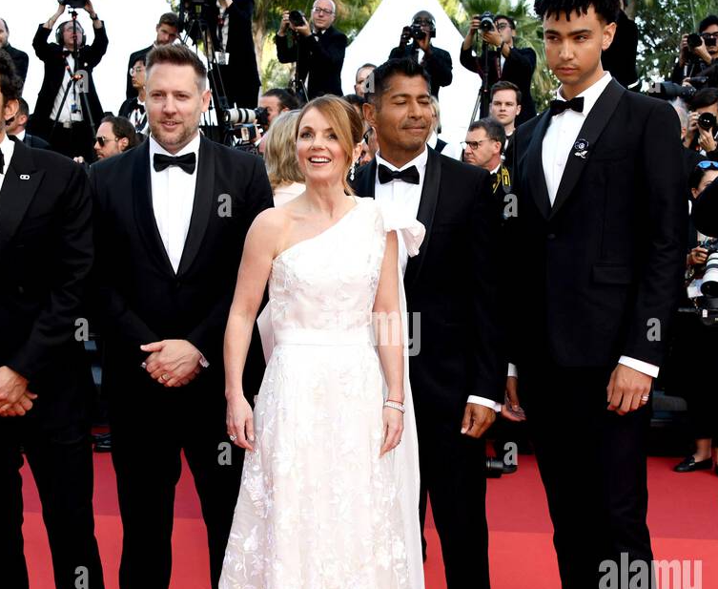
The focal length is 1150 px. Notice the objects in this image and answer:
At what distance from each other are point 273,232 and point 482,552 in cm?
111

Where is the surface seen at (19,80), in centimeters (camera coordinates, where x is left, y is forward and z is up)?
(98, 339, 61)

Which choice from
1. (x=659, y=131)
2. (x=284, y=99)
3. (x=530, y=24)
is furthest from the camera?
(x=530, y=24)

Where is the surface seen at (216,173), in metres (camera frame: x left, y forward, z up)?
(0.43, 3.51, 0.36)

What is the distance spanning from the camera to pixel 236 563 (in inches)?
124

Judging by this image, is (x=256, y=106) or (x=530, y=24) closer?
(x=256, y=106)

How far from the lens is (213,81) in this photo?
848 centimetres

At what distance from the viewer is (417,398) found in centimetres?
332

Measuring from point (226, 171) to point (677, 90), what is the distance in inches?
203

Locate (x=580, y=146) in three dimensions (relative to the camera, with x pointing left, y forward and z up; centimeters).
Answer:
(-59, 310, 39)

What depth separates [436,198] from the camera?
3.30m

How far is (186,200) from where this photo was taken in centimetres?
350

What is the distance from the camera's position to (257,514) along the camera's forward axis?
10.4 feet

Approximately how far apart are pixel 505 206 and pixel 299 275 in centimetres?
66

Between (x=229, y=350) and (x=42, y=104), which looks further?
(x=42, y=104)

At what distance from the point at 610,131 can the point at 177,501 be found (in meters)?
3.61

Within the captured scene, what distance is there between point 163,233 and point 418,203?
0.77m

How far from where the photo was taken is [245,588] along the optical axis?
10.3 ft

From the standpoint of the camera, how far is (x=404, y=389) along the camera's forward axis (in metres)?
3.20

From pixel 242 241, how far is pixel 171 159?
321mm

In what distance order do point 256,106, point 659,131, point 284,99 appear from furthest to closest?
point 256,106, point 284,99, point 659,131

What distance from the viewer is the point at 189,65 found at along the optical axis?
3514 mm

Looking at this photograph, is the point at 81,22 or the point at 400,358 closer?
the point at 400,358
